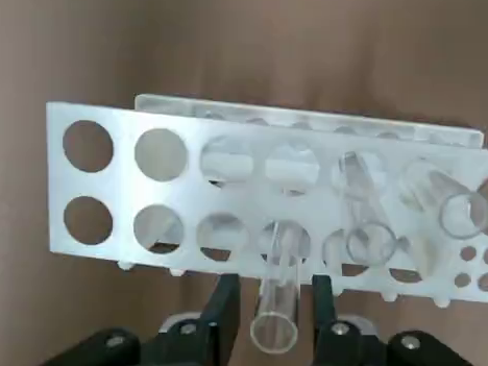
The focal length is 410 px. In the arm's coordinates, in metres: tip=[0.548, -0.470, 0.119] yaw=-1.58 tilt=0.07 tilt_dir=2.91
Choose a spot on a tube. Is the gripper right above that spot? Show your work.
Tube: pixel (279, 297)
Going straight down, the gripper lands at: (276, 296)
Error right in the picture ≈ 0.003 m
Error up in the picture ≈ 0.009 m
Picture right, in the arm's axes = (cos(yaw), sin(yaw)) = (cos(-1.58), sin(-1.58)) = (-0.009, -1.000)
Picture up, in the arm's axes = (-sin(yaw), cos(yaw)) = (1.000, -0.009)
Move = error right * picture right + error up * picture up = 0.003 * (-0.009, -1.000) + 0.009 * (1.000, -0.009) = (0.009, -0.003) m
Goal = tip + move = (0.548, -0.470) + (0.009, -0.003) = (0.557, -0.473) m
Length of the move = sqrt(0.009^2 + (-0.003)^2) = 0.009 m
Lined up (within 0.02 m)? 0.009 < 0.02, so yes
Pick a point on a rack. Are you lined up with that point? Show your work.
Rack: pixel (307, 202)
Going straight down, the gripper lands at: (276, 296)
Error right in the picture ≈ 0.012 m
Error up in the picture ≈ 0.031 m
Picture right, in the arm's axes = (cos(yaw), sin(yaw)) = (cos(-1.58), sin(-1.58)) = (-0.009, -1.000)
Picture up, in the arm's axes = (-sin(yaw), cos(yaw)) = (1.000, -0.009)
Move = error right * picture right + error up * picture up = 0.012 * (-0.009, -1.000) + 0.031 * (1.000, -0.009) = (0.031, -0.012) m
Goal = tip + move = (0.548, -0.470) + (0.031, -0.012) = (0.579, -0.482) m
Length of the move = sqrt(0.031^2 + (-0.012)^2) = 0.033 m
Lined up (within 0.02 m)? 0.033 >= 0.02, so no
